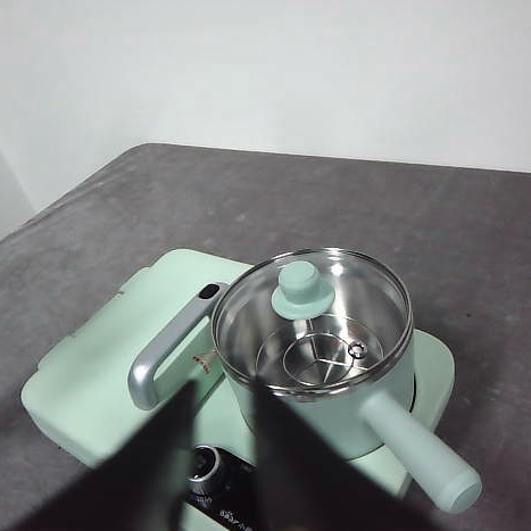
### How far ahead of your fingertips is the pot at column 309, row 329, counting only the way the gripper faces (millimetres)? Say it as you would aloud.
two hundred ninety millimetres

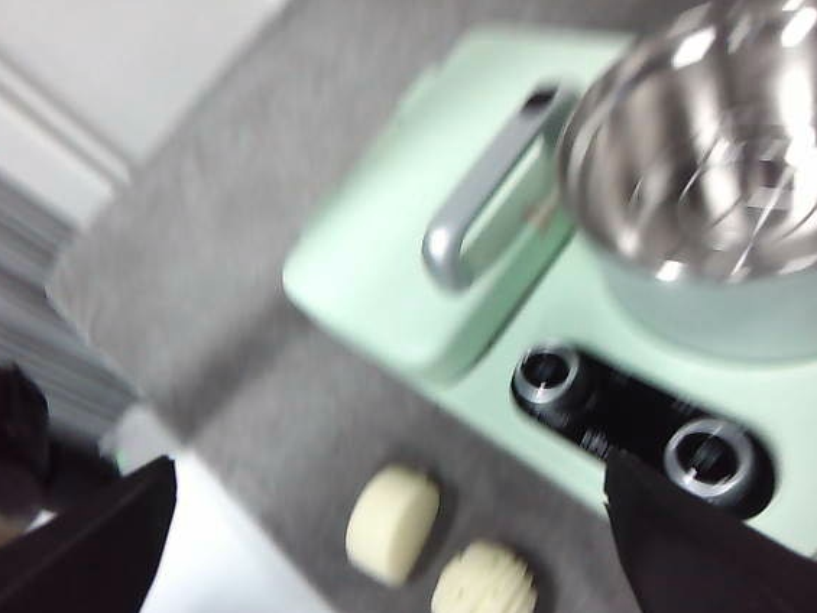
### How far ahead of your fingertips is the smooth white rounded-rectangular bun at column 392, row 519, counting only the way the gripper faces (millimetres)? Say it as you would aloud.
two hundred nine millimetres

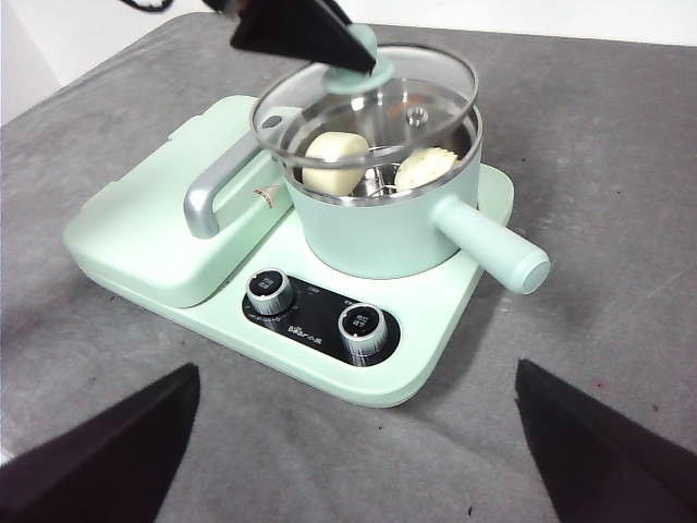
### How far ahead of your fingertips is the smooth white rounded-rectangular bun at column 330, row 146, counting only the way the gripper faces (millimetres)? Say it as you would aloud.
two hundred ninety-two millimetres

